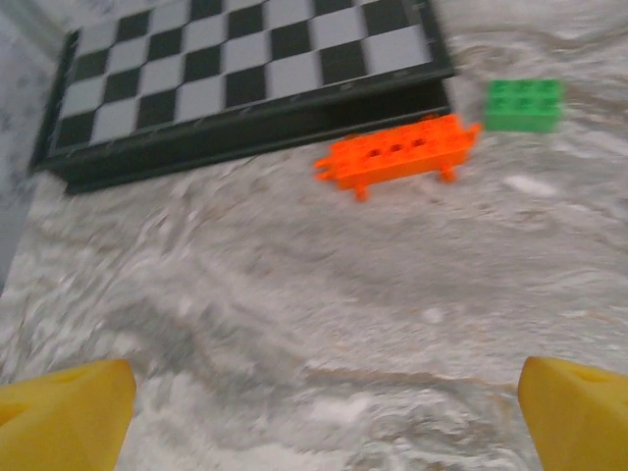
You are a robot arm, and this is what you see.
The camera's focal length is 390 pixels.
Prompt: closer one? the point at <426, 132> / the point at <18, 64>
Response: the point at <426, 132>

Prompt: closer one? the point at <101, 232> / the point at <16, 148>
Response: the point at <101, 232>

Prompt: closer one? the point at <608, 401> / the point at <565, 89>
Response: the point at <608, 401>

Prompt: distance camera the point at <325, 22>
Roughly is fine. Don't use digits.
Response: thirty-two centimetres

